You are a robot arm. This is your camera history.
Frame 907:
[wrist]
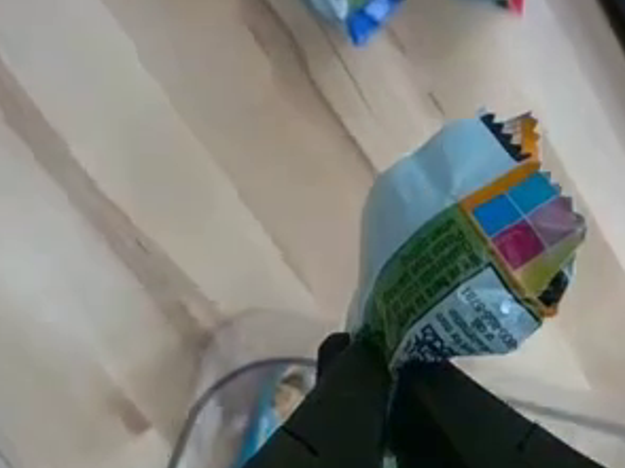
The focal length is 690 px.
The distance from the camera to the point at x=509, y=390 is 0.33 m.
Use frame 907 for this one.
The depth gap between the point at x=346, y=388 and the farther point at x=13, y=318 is 0.20 m.
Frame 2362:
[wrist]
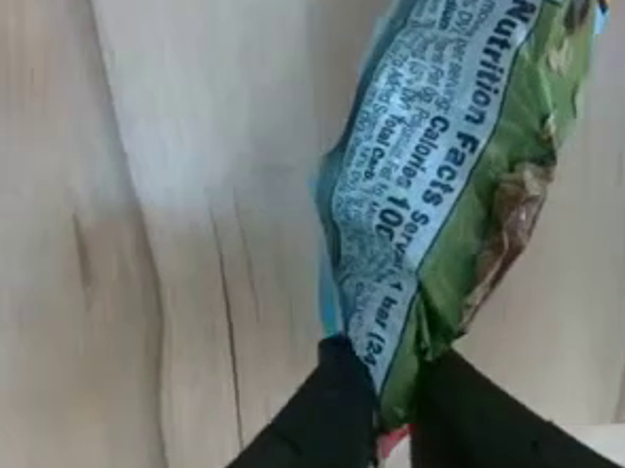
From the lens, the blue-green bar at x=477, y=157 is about 0.09 m away.
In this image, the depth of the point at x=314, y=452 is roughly 0.07 m.
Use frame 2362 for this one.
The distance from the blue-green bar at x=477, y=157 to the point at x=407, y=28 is 0.02 m.
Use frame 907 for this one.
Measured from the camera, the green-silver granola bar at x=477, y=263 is 0.09 m away.
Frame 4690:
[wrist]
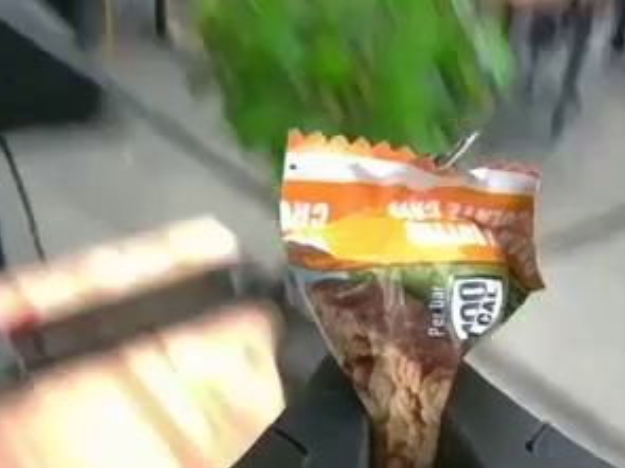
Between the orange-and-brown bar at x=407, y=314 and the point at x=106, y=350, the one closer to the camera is the orange-and-brown bar at x=407, y=314.
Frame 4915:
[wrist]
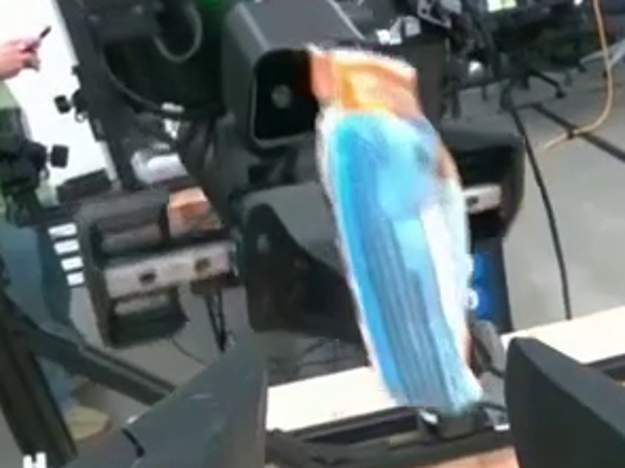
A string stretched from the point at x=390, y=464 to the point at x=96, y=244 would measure 0.47 m.
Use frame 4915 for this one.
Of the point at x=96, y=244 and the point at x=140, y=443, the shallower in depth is the point at x=140, y=443.
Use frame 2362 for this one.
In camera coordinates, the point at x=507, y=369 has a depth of 0.12 m.
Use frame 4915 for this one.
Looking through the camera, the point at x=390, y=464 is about 0.63 m away.
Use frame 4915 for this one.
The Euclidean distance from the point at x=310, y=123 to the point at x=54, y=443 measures 0.46 m.
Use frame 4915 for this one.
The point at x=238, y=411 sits 0.08 m from the camera.
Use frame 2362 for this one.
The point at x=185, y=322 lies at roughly 0.12 m from the camera.
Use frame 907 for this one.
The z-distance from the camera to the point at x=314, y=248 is 0.30 m.
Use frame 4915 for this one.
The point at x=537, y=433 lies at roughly 0.09 m from the camera.
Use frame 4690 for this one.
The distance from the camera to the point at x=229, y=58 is 0.41 m.
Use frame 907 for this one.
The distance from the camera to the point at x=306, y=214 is 0.30 m.
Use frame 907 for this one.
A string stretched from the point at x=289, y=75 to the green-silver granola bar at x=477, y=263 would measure 0.22 m.
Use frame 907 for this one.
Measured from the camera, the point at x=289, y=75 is 0.29 m away.
